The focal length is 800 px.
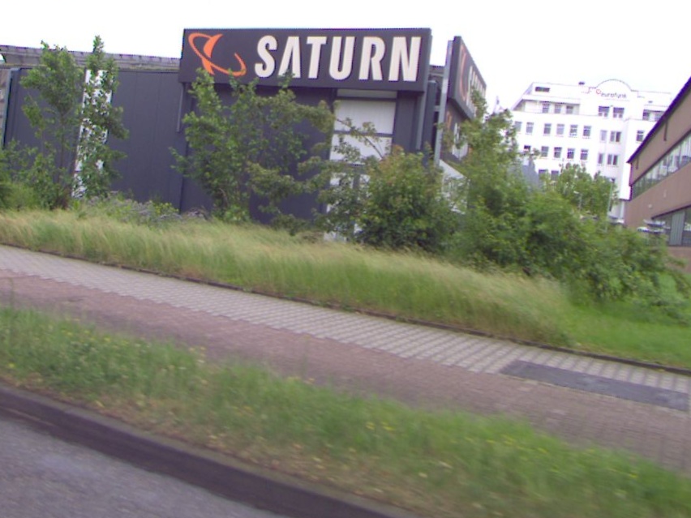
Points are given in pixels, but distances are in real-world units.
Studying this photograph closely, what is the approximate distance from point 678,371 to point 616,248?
726 cm

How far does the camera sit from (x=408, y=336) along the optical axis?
33.5 ft

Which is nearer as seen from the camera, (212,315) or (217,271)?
(212,315)

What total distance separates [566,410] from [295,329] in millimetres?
3313

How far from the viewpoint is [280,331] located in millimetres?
9224

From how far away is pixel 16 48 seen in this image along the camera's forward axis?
30.9m

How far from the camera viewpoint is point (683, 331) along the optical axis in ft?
42.3

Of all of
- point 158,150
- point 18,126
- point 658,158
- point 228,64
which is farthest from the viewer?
point 658,158

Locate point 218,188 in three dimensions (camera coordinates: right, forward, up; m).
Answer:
(-3.63, 22.39, 1.92)

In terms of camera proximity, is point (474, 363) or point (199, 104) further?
point (199, 104)

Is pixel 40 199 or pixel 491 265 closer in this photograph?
pixel 491 265

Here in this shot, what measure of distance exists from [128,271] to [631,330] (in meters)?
7.58

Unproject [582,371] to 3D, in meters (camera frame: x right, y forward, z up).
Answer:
(2.55, 9.43, -1.18)

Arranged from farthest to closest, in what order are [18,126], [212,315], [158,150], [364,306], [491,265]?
[18,126]
[158,150]
[491,265]
[364,306]
[212,315]

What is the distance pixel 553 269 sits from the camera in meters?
15.4

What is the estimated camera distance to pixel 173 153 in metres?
22.3

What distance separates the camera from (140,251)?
43.6ft

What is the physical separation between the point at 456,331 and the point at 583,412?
11.9ft

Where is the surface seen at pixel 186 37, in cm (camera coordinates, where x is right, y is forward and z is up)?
(-504, 2478, 678)

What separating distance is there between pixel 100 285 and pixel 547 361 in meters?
5.78

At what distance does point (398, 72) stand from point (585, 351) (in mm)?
13377

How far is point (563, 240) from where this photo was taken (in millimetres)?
15547

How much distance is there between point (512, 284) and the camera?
39.7ft
